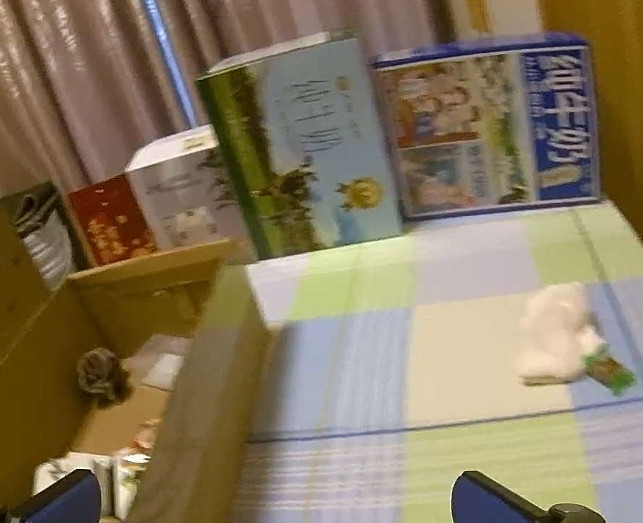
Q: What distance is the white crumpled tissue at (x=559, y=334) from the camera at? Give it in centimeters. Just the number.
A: 44.3
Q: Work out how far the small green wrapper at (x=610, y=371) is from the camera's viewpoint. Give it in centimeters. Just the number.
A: 41.9
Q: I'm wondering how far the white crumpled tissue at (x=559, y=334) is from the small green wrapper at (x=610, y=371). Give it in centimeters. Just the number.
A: 5.9
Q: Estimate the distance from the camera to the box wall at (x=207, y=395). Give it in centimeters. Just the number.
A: 40.0
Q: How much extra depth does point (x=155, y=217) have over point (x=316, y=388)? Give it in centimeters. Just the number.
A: 21.8
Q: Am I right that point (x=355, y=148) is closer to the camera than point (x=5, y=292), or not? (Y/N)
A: Y
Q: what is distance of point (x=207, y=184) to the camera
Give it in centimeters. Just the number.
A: 70.0
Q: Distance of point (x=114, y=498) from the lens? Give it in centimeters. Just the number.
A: 39.7
